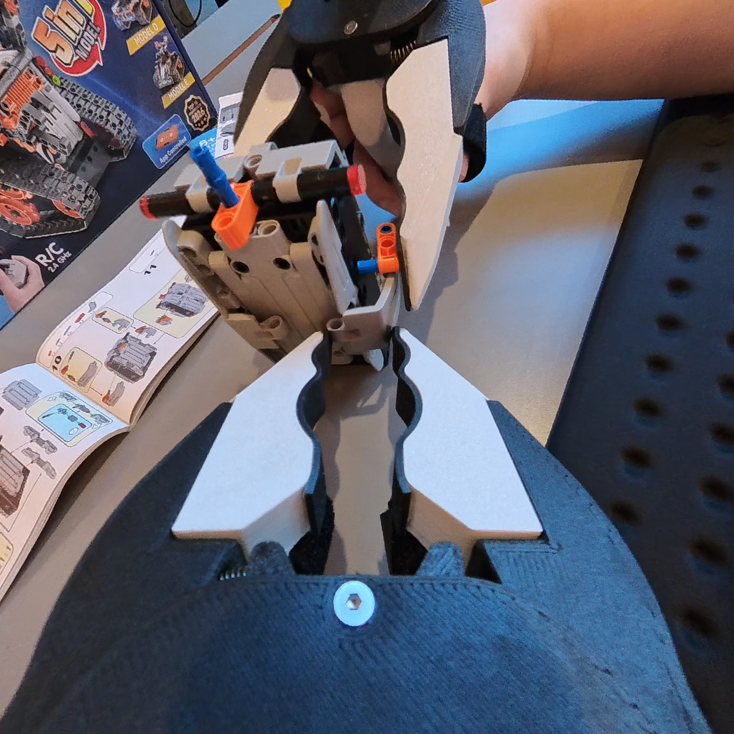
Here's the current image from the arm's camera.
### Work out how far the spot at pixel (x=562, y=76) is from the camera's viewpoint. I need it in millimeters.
About 199 mm

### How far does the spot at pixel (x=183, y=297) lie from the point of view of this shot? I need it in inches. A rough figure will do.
About 10 in

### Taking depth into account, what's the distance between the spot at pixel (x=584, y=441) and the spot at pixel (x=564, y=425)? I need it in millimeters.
About 12 mm

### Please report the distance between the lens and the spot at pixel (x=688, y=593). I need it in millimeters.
About 110 mm

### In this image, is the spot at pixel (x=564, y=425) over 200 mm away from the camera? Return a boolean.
False

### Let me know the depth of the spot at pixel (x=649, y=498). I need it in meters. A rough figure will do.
About 0.12 m

